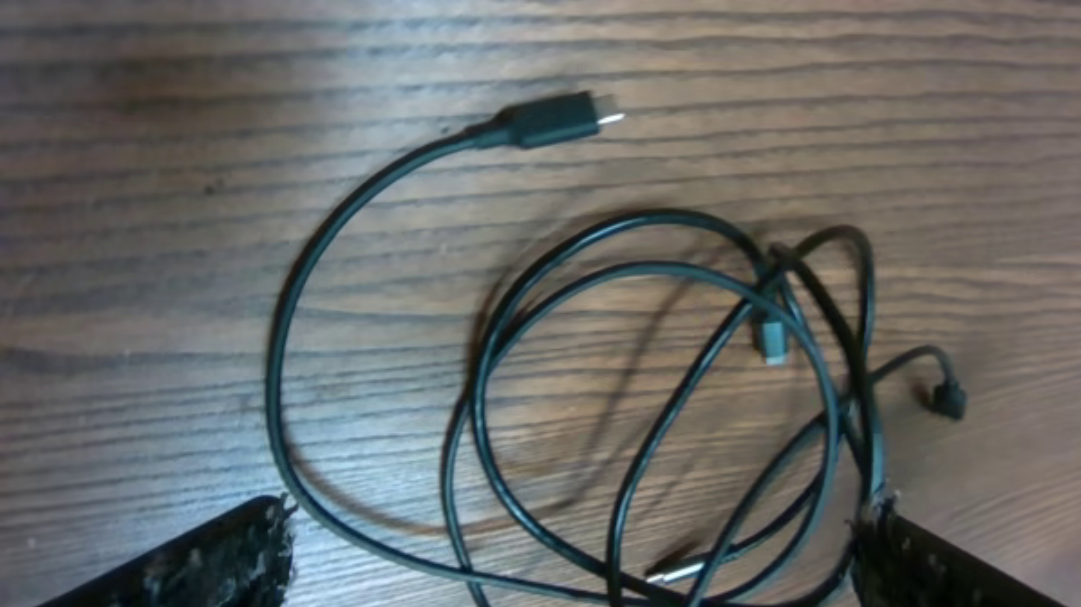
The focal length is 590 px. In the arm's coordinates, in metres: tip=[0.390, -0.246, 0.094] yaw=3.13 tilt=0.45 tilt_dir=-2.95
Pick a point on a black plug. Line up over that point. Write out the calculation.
Black plug: at (949, 398)
Going straight down, the gripper lands at: (436, 327)
Error right in the picture ~ 0.241 m
Error up in the picture ~ -0.068 m
Picture right, in the arm's axes = (cos(yaw), sin(yaw)) = (cos(3.13), sin(3.13)) = (-1.000, 0.012)
Picture up, in the arm's axes = (-sin(yaw), cos(yaw)) = (-0.012, -1.000)
Move = error right * picture right + error up * picture up = 0.241 * (-1.000, 0.012) + (-0.068) * (-0.012, -1.000) = (-0.240, 0.071) m
New position = tip + move = (0.390, -0.246) + (-0.240, 0.071) = (0.150, -0.175) m
Distance to move = sqrt((-0.240)**2 + 0.071**2) = 0.250 m
Lined up already (within 0.02 m)? 0.250 >= 0.02, so no
